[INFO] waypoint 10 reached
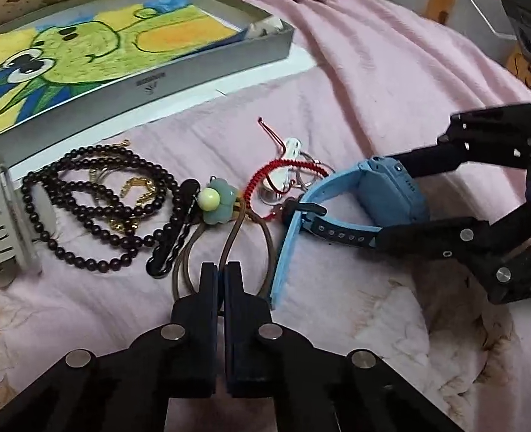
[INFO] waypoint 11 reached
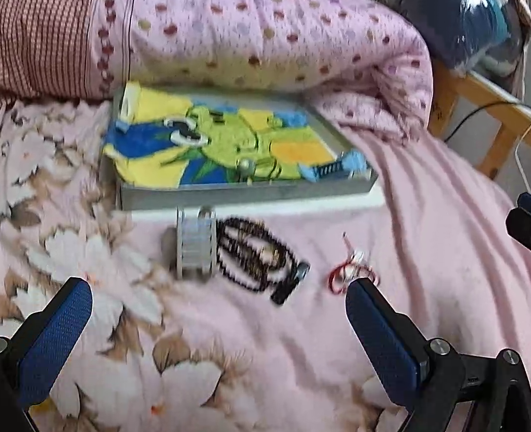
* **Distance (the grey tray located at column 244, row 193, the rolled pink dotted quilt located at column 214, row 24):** 262 millimetres
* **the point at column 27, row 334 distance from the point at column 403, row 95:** 668 millimetres
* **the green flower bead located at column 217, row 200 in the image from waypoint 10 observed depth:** 148 millimetres
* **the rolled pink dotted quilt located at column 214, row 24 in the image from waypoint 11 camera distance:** 373 millimetres
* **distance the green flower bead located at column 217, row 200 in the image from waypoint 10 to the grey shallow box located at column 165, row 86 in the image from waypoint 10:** 118 millimetres
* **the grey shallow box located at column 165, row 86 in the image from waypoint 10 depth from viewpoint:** 205 millimetres
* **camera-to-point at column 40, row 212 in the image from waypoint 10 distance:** 131 millimetres
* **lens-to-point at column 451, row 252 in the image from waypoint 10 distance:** 123 millimetres
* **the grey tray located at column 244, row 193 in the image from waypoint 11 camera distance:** 322 millimetres
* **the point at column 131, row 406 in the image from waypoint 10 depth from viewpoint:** 51 millimetres
